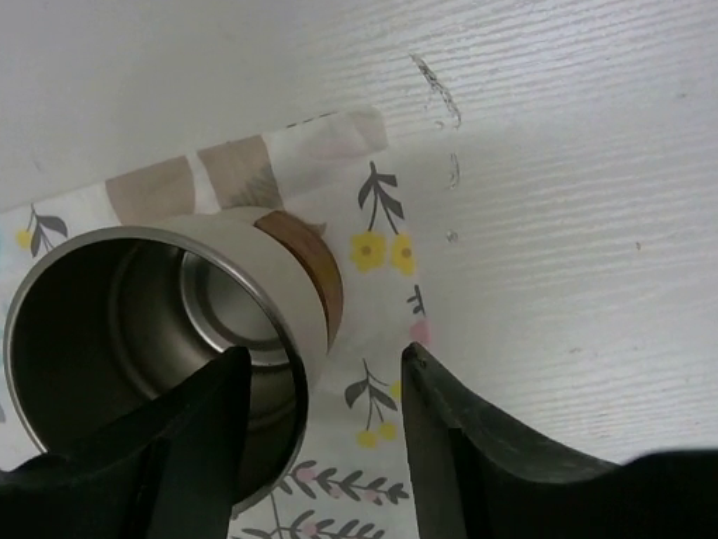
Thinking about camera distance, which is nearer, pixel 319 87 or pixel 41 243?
pixel 319 87

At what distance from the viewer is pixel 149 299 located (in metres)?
0.18

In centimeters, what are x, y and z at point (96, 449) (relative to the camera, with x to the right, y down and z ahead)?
(-3.8, 2.6, 7.8)

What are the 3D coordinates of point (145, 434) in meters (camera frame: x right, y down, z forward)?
(-0.033, 0.026, 0.085)

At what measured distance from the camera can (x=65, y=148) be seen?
8.17 inches

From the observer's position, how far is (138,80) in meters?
0.20

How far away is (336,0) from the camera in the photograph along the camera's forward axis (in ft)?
0.60

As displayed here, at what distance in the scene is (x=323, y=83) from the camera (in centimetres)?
19.0

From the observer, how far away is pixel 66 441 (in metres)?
0.14

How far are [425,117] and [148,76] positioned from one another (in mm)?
100

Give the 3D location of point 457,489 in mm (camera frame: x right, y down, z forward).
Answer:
(13, 30, 75)

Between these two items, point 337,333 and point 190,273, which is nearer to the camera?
point 190,273

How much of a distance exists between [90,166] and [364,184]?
0.343 ft

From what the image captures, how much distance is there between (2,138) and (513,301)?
203 millimetres

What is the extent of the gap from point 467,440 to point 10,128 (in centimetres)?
21.2

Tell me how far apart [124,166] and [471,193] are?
12.7 cm

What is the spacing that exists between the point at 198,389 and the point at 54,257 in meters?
0.05

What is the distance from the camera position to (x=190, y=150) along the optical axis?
20.1 centimetres

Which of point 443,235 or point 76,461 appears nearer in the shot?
point 76,461

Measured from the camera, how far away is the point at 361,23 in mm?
184

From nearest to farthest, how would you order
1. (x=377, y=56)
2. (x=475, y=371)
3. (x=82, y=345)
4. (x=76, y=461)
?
1. (x=76, y=461)
2. (x=82, y=345)
3. (x=377, y=56)
4. (x=475, y=371)

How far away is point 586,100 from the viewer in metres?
0.18

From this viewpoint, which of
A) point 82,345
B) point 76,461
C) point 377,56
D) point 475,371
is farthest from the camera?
point 475,371
